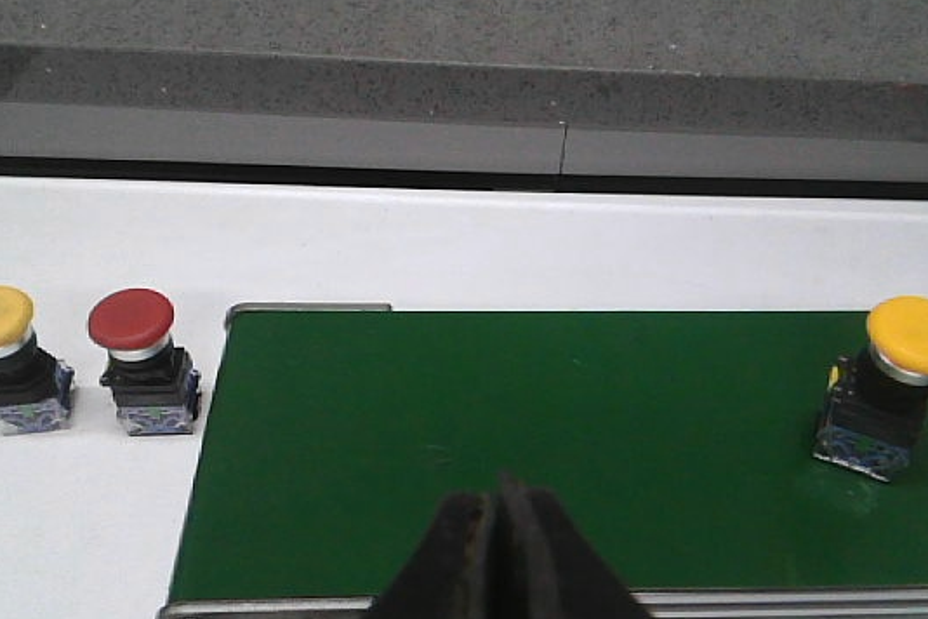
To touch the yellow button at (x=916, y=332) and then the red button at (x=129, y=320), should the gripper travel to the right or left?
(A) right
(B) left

B

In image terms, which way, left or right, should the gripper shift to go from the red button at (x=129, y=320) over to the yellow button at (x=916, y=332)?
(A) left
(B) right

B

